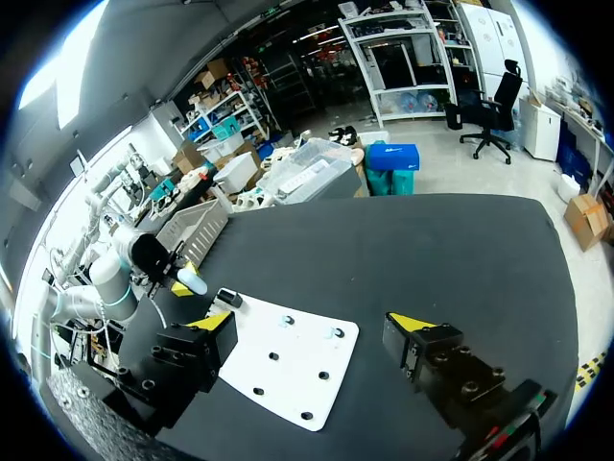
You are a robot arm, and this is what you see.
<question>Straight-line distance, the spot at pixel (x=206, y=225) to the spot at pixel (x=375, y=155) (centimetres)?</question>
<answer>106.1cm</answer>
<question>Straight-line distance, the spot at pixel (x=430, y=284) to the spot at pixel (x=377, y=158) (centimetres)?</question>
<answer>109.5cm</answer>
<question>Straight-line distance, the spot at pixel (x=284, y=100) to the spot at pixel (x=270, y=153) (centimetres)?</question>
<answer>159.4cm</answer>
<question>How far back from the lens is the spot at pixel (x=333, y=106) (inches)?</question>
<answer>137.8in</answer>
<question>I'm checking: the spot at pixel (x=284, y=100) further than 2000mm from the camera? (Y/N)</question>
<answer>Y</answer>
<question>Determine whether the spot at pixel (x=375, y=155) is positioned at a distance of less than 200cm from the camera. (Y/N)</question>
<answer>Y</answer>
